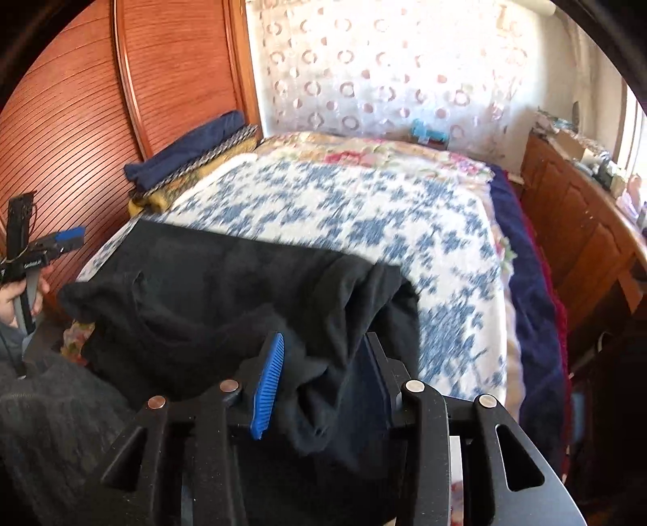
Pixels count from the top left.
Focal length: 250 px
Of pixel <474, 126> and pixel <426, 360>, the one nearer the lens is pixel <426, 360>.
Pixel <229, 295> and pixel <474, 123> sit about 222.1 cm from each other.
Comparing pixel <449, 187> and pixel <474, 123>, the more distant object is pixel <474, 123>.
